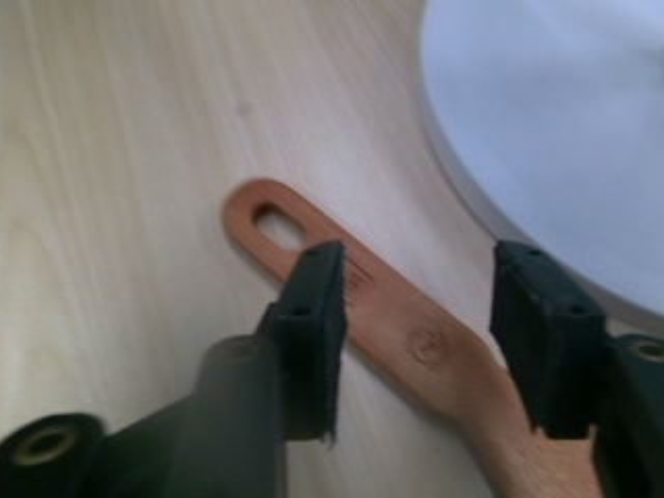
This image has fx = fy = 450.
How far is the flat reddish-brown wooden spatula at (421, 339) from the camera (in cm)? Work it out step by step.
Physical size ~ 2.4 cm
Endpoints: (388, 376), (447, 312)
Apparent size = sqrt((447 - 388)**2 + (376 - 312)**2) = 87 px
Depth = focal length * physical size / apparent size = 450 * 2.4 / 87 = 12.4 cm
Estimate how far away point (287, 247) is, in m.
0.142
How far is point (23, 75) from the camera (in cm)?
16.7
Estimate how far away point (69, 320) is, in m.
0.132
